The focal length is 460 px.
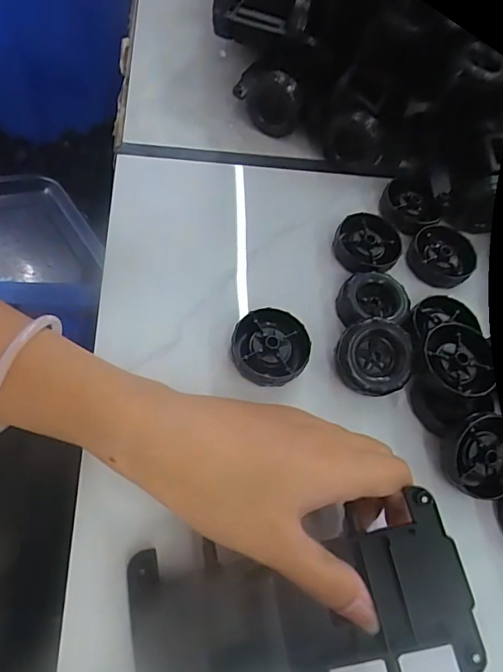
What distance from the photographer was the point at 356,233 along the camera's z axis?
1.082 ft

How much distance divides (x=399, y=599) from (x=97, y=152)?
88.3 centimetres

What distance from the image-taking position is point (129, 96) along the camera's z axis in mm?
392

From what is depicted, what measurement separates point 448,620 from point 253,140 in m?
0.348

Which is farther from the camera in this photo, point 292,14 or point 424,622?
point 292,14

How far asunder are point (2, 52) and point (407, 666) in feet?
3.231

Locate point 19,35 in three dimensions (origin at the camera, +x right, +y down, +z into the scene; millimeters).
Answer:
(-383, -495, 761)

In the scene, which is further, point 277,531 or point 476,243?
point 476,243

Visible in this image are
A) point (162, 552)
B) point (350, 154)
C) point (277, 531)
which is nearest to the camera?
point (277, 531)

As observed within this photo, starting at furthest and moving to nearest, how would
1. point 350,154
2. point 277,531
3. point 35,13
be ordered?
1. point 35,13
2. point 350,154
3. point 277,531

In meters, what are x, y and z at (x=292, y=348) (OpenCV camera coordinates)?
(0.025, 0.007, 0.281)

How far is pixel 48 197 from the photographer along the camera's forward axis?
33.44 inches

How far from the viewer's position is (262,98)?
35.8cm

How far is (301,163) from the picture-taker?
37.4 cm

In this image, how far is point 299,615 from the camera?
0.199 metres

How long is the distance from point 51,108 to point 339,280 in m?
0.805

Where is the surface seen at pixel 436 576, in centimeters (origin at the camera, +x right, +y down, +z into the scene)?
(8.0, 10.4, 20.0)

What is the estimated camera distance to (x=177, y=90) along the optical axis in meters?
0.401

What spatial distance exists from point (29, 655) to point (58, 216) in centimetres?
69.1

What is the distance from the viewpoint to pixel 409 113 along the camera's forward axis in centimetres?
40.0

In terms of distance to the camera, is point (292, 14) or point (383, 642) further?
point (292, 14)

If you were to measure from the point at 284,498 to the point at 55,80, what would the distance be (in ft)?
2.988

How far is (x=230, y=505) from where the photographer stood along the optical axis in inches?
7.30
